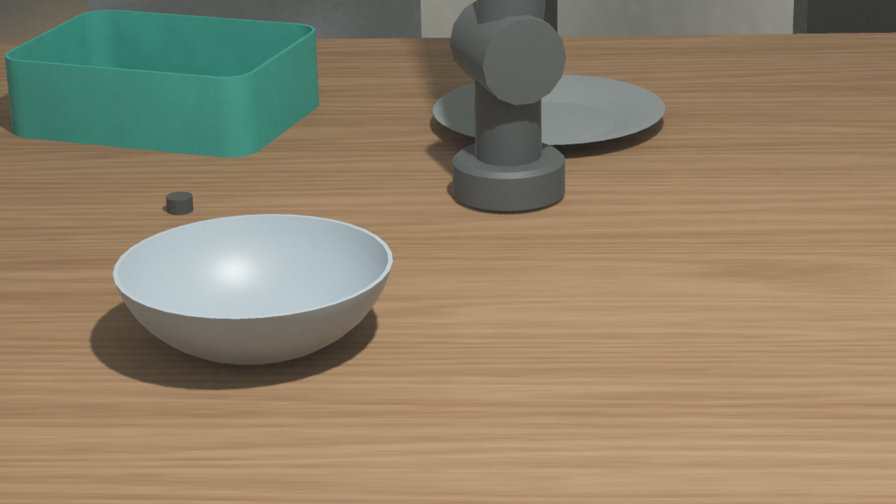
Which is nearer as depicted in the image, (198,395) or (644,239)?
(198,395)

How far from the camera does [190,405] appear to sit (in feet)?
4.375

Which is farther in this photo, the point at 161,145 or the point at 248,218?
the point at 161,145

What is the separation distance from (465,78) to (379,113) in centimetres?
13.2

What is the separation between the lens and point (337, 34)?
122.41 inches

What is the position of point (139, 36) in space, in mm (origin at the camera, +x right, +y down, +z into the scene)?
(-297, -207, 1985)

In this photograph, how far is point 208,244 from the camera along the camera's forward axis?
1485 mm

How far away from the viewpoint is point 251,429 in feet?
4.263

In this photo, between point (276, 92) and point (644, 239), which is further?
point (276, 92)

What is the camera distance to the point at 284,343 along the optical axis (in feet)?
4.401

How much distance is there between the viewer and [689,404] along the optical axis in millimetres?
1318

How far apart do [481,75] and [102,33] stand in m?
0.531

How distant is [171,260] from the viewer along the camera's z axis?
146.7 centimetres

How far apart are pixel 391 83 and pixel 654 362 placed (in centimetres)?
68.1

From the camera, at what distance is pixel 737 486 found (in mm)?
1214

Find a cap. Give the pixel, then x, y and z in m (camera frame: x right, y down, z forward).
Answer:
[179, 203], at (-0.216, -0.039, 1.659)

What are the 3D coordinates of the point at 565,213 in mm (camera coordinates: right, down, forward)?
(94, -30, 1645)

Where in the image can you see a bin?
(164, 96)

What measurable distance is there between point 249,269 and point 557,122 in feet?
1.493
